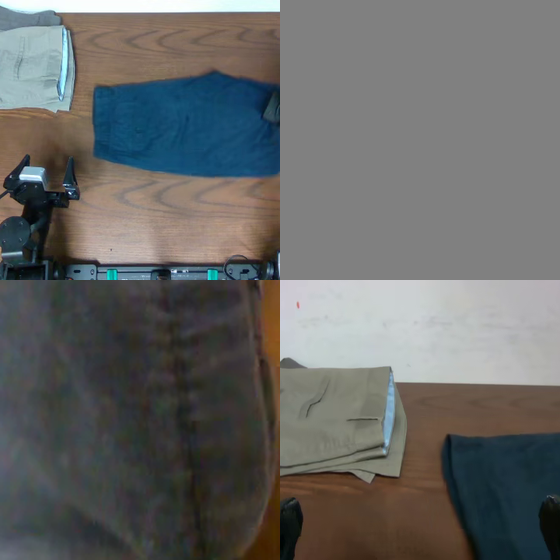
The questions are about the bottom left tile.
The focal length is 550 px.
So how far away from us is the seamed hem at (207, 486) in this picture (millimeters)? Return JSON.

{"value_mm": 152}

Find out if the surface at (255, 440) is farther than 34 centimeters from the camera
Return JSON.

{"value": false}

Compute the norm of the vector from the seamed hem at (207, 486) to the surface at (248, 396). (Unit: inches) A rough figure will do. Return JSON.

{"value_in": 1}

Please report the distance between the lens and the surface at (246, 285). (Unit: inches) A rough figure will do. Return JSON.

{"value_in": 6}

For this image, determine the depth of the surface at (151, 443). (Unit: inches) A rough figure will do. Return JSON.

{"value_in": 6}

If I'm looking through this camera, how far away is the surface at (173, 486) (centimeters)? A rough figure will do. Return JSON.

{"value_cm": 16}

